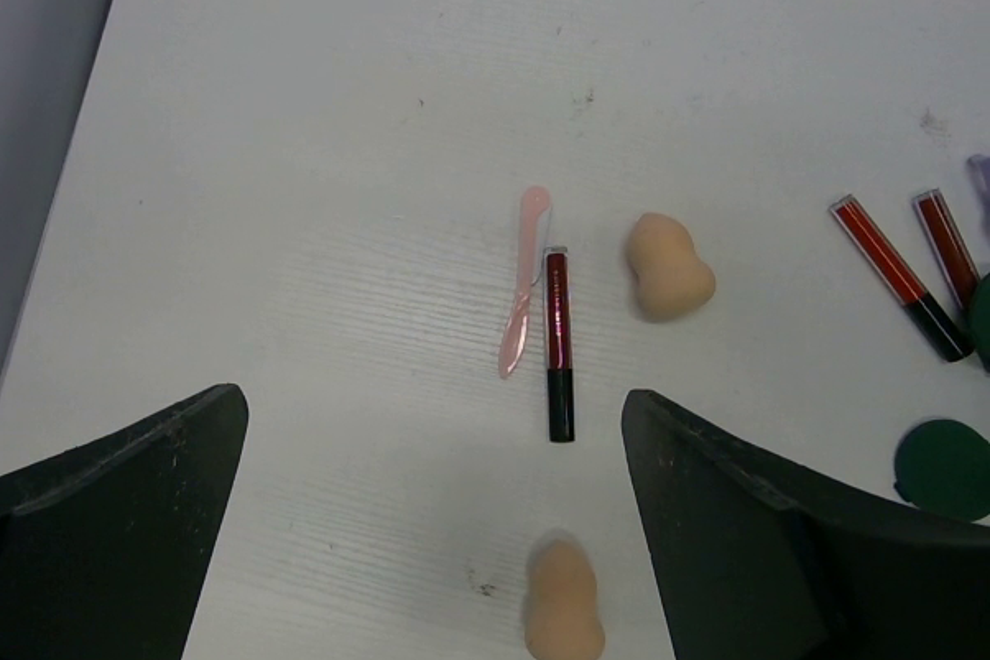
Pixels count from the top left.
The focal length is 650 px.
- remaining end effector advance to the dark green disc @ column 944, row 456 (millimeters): 77
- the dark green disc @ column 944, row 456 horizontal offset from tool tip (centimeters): 25.8 right
